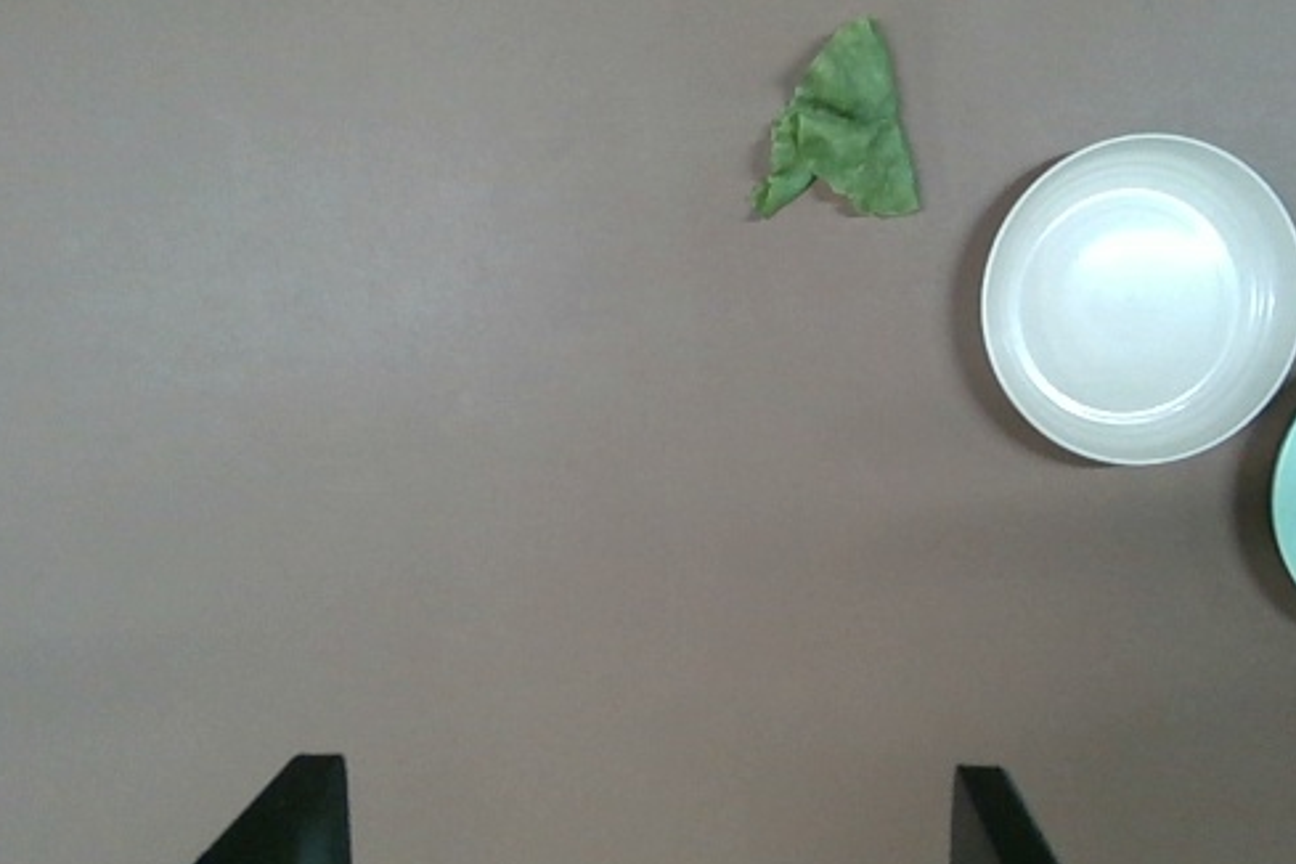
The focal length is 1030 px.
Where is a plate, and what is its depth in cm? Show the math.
Pixel: (1146, 276)
Opposite edges: (1143, 136), (1143, 462)
Span in the image = 462 − 136 = 326 px
Real span ≈ 19.6 cm
Distance = focal length × real span / span in the image = 1030 × 19.6 / 326 = 61.9 cm
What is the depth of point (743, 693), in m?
0.67
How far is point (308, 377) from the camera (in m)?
0.64
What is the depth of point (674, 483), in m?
0.65
